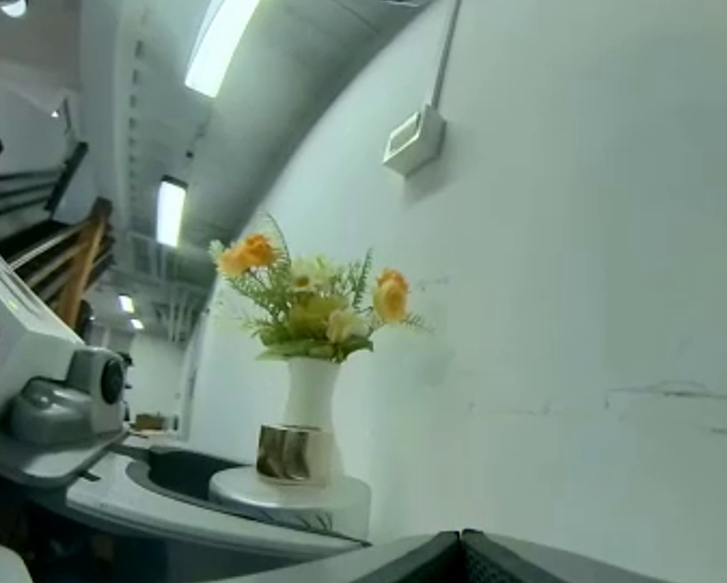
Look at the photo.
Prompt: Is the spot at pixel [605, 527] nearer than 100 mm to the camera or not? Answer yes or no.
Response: No

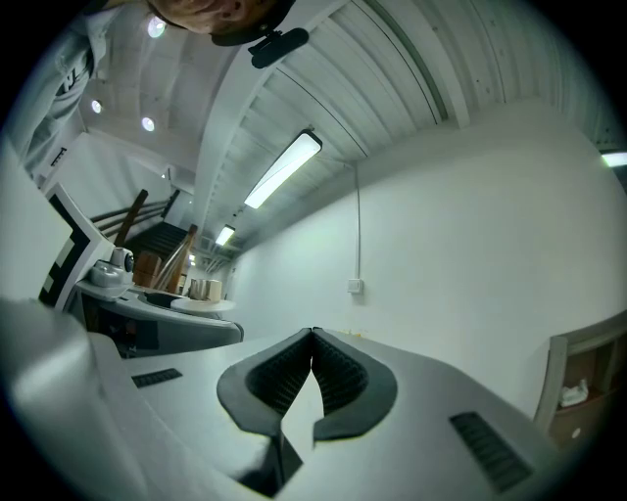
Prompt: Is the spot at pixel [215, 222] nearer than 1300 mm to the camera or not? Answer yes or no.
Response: No

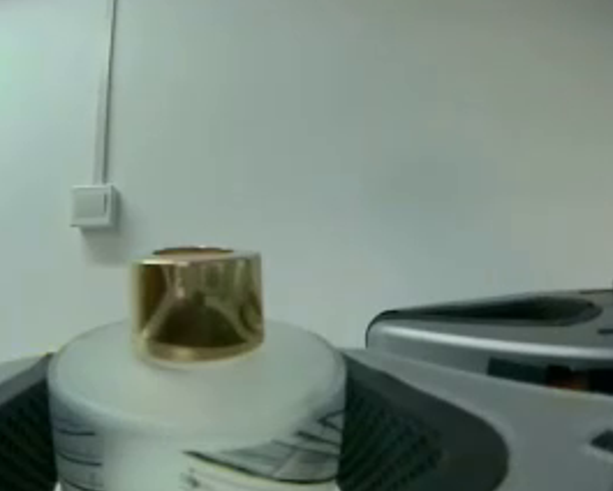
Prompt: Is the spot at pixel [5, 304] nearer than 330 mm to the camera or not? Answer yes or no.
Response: No

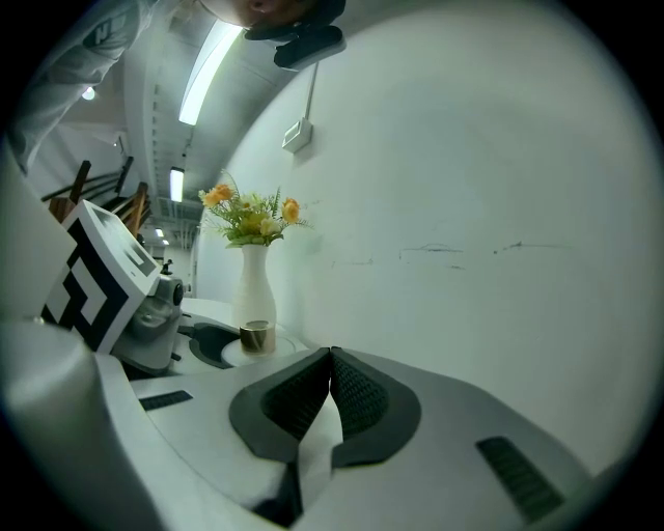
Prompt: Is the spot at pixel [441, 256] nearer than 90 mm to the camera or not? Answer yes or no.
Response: No

